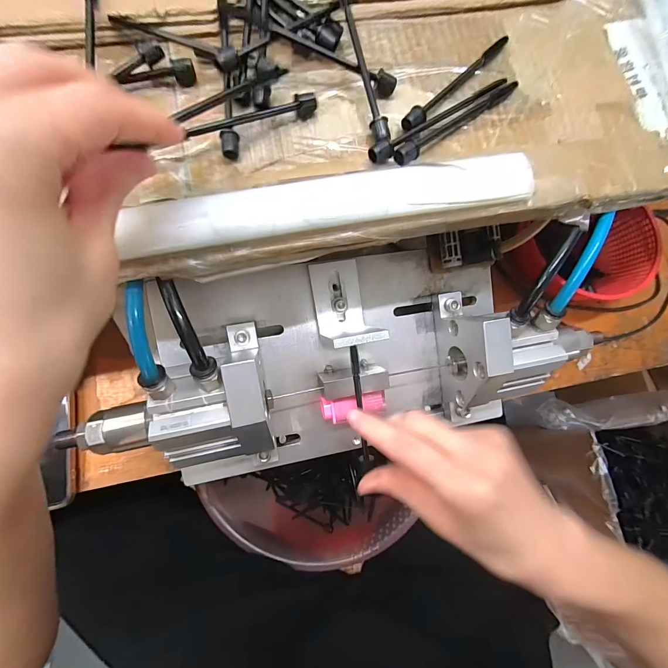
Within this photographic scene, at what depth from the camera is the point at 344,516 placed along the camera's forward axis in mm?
485

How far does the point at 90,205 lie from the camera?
0.119 m

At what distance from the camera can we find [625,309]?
0.356 meters

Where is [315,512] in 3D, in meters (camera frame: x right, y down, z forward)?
(-0.028, 0.267, 0.490)

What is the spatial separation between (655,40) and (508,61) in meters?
0.104

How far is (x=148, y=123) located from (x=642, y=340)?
0.462m

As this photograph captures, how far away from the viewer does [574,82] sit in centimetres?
21.5

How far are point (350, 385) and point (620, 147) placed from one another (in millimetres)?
234

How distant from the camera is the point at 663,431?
771 mm

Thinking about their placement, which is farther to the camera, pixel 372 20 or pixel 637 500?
pixel 637 500

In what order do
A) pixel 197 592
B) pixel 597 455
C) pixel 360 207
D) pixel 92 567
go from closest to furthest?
pixel 360 207 → pixel 92 567 → pixel 197 592 → pixel 597 455

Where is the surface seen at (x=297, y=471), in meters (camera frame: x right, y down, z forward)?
(-0.059, 0.220, 0.524)

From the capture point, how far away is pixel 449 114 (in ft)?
0.644

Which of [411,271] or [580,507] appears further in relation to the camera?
[580,507]

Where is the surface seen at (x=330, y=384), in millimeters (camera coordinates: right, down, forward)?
(-2, 36, 238)

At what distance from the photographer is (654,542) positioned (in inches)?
23.33

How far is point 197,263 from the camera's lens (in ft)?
0.574

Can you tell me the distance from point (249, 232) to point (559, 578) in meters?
0.250

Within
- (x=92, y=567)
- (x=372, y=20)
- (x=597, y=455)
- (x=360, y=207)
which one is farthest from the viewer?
(x=597, y=455)

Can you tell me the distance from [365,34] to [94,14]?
0.155 metres

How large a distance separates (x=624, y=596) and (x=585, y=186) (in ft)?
0.824

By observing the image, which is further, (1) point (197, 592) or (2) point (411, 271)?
(1) point (197, 592)

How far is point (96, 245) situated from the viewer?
11.6 centimetres
